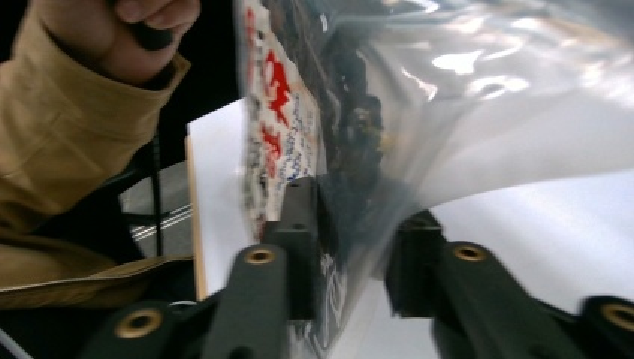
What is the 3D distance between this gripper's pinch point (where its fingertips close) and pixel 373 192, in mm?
23

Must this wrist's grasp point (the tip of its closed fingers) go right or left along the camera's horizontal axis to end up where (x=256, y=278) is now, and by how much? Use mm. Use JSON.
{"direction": "left", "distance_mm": 21}

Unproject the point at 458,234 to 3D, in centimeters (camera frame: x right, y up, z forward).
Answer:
(11.8, -4.5, 26.9)

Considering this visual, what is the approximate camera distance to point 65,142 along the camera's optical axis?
28.3 centimetres

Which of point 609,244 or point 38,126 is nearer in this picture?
point 609,244

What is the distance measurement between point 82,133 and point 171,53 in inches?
4.28

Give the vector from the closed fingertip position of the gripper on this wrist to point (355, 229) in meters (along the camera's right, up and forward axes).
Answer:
(0.002, -0.008, -0.021)

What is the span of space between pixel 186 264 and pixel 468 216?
36.8 cm

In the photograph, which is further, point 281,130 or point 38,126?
point 38,126

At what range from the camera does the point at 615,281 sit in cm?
21.3

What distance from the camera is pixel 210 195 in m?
0.402

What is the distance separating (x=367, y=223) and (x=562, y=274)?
0.704 feet

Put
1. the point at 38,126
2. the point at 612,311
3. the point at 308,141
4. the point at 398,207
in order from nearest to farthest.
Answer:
the point at 612,311, the point at 398,207, the point at 308,141, the point at 38,126

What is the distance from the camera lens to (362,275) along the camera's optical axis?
0.300 feet

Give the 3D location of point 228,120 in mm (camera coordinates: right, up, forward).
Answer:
(-143, 95, 524)

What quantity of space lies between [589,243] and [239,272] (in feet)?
0.898

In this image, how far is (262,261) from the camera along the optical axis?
0.072 metres

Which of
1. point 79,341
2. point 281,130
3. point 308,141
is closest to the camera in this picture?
point 308,141

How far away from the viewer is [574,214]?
0.253 meters

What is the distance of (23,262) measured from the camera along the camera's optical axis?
1.083 feet

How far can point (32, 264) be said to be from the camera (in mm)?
337

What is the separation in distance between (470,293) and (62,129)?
1.079ft

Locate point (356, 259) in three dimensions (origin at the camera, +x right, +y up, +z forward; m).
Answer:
(0.011, -0.023, 0.091)

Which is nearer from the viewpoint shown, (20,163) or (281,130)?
(281,130)

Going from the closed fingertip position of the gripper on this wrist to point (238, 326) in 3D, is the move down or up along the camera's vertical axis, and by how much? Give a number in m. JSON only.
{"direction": "down", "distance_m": 0.017}

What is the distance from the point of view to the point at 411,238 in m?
0.079

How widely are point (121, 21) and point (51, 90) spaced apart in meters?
0.084
